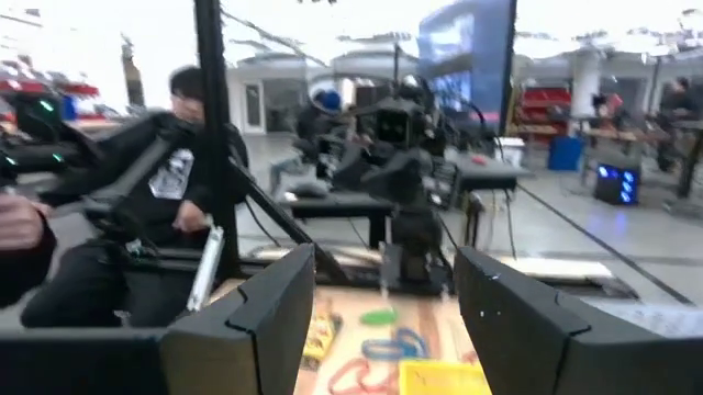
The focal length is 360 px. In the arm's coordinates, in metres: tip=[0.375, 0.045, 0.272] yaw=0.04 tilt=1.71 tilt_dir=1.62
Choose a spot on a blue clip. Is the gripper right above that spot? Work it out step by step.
Blue clip: at (406, 347)
Going straight down, the gripper lands: below the picture
Error right in the picture ≈ 0.067 m
Error up in the picture ≈ 0.349 m
Picture right, in the arm's axes = (cos(yaw), sin(yaw)) = (cos(0.04), sin(0.04)) = (0.999, 0.040)
Picture up, in the arm's axes = (-sin(yaw), cos(yaw)) = (-0.040, 0.999)
Move = error right * picture right + error up * picture up = 0.067 * (0.999, 0.040) + 0.349 * (-0.040, 0.999) = (0.053, 0.351) m
Target = tip + move = (0.375, 0.045) + (0.053, 0.351) = (0.428, 0.396) m
Length of the move = sqrt(0.053^2 + 0.351^2) = 0.355 m
Lined up (within 0.02 m)? 0.355 >= 0.02, so no
